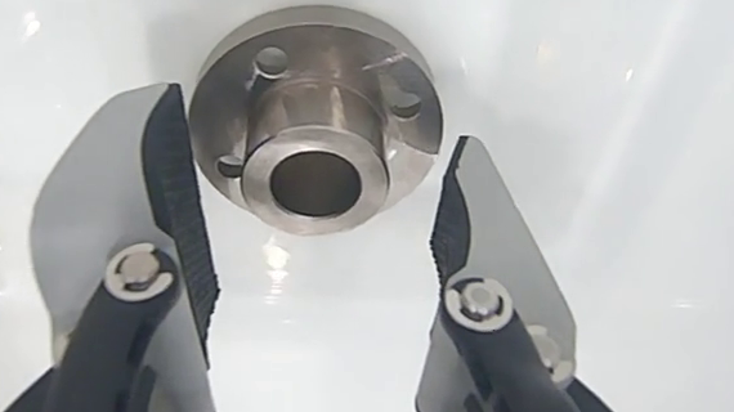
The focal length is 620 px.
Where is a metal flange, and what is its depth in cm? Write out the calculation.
Position in the image: (316, 112)
Edges: (278, 11), (350, 228)
Size in the image = sqrt((350 - 278)^2 + (228 - 11)^2) = 229 px
Physical size ≈ 4.7 cm
Distance from the camera = focal length * physical size / size in the image = 620 * 4.7 / 229 = 12.7 cm
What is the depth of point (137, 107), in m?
0.114
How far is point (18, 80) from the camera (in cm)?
13.6
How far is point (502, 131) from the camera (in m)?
0.147
